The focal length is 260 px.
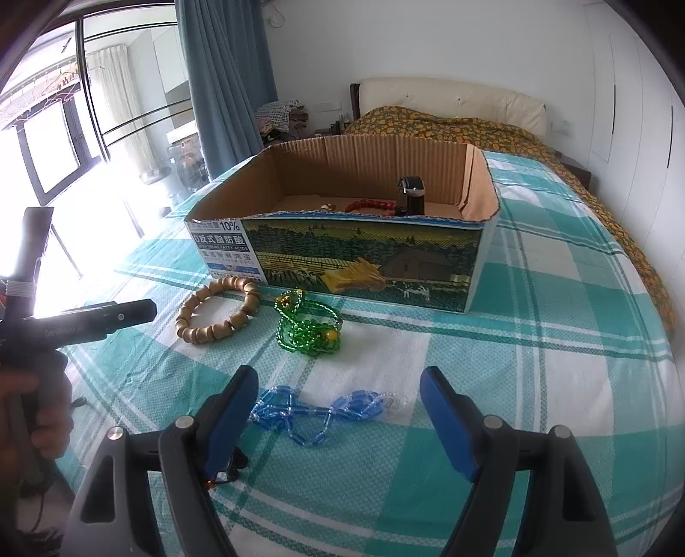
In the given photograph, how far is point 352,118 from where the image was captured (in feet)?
6.78

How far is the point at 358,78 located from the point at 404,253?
2.50 metres

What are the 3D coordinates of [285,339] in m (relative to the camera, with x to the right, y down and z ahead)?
(-0.042, 0.034, 0.207)

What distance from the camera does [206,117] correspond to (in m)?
1.31

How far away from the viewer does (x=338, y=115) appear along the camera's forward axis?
6.841ft

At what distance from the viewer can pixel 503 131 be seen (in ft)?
4.73

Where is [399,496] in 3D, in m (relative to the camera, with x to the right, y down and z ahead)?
(0.035, 0.114, 0.116)

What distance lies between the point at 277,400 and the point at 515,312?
0.21 metres

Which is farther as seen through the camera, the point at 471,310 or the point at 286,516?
the point at 471,310

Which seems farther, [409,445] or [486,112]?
[486,112]

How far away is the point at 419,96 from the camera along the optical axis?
1611 millimetres

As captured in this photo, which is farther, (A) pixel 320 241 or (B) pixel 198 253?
(B) pixel 198 253

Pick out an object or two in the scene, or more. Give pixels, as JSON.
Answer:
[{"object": "green bead necklace", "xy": [306, 330]}, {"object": "red bracelet", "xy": [370, 205]}, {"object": "blue bead strand", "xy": [317, 411]}]

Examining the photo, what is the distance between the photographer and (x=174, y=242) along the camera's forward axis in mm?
377

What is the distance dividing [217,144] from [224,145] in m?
0.06

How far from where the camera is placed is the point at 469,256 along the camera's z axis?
6.30 inches

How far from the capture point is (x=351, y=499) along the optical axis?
119 millimetres

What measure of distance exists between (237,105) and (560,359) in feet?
6.92
